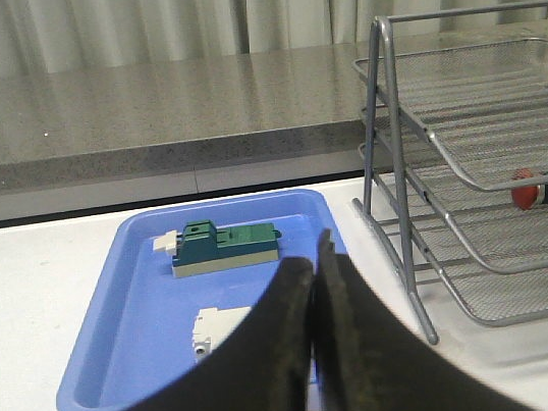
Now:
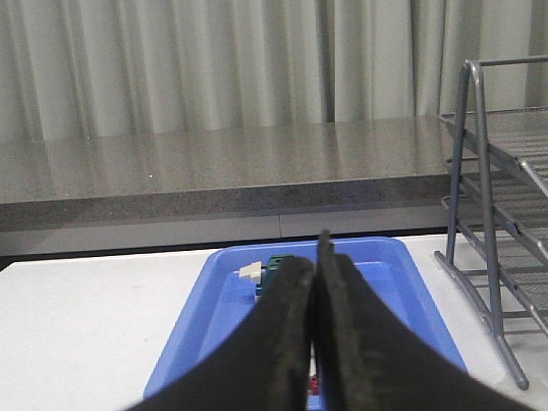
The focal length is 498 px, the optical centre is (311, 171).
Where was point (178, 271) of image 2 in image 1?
[87, 242]
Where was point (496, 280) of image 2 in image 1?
[408, 240]
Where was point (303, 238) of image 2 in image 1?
[219, 193]
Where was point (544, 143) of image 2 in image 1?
[455, 89]
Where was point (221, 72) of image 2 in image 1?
[117, 1]
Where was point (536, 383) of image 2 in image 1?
[445, 336]
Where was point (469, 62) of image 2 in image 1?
[378, 19]
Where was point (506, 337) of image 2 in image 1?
[418, 289]
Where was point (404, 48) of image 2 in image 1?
out of view
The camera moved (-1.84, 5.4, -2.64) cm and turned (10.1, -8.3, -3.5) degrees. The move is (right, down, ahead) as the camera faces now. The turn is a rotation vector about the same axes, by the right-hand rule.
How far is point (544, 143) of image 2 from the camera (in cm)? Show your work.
In image 1: (455, 89)
Lens distortion: small
Corrected for the turn = (455, 89) rotated by (-10.1, 8.3, 3.5) degrees = (537, 187)
Shift in y = 187 − 143 = 44 px
Pixels from centre = 187 − 171 = 16 px
Depth = (focal length × move down − pixels from centre × move ahead) / shift = (498 × 5.4 − 16 × (-2.64)) / 44 = (2689.2 − (-42.24)) / 44 = 2731.44 / 44 = 62.1 cm
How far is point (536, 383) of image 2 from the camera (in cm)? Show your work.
In image 1: (445, 336)
Lens distortion: small
Corrected for the turn = (445, 336) rotated by (-10.1, 8.3, 3.5) degrees = (526, 465)
Shift in y = 465 − 383 = 82 px
Pixels from centre = 465 − 171 = 294 px
Depth = (focal length × move down − pixels from centre × move ahead) / shift = (498 × 5.4 − 294 × (-2.64)) / 82 = (2689.2 − (-776.16)) / 82 = 3465.36 / 82 = 42.3 cm
